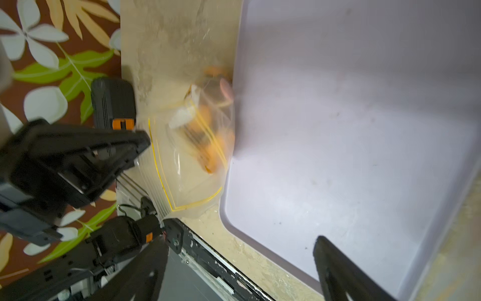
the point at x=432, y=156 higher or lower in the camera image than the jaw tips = higher
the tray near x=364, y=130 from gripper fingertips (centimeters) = 18
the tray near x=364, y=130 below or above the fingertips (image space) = above
